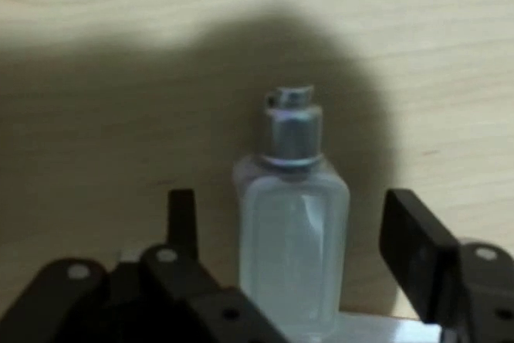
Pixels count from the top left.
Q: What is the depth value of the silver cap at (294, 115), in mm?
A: The silver cap at (294, 115) sits about 149 millimeters away.
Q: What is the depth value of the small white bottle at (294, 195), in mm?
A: The small white bottle at (294, 195) sits about 153 millimeters away.
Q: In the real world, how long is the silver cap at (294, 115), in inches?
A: That's around 0.8 inches.
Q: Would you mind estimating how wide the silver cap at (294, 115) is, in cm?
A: It measures about 1.5 centimeters.
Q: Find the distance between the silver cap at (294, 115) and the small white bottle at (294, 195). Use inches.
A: ~0.8 inches
